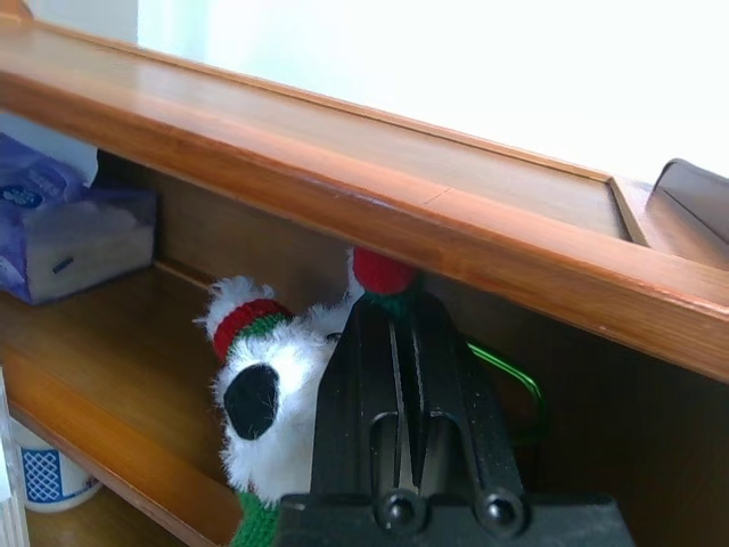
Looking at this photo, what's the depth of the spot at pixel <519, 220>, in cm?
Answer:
About 9 centimeters.
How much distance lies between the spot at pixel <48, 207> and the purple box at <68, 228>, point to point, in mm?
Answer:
About 20 millimeters.
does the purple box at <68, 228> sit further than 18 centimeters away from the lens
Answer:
Yes.
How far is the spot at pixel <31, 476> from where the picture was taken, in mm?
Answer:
About 324 millimeters.
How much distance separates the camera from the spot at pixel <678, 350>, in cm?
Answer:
About 7 centimeters.
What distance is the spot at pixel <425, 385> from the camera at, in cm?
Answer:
About 7 centimeters.
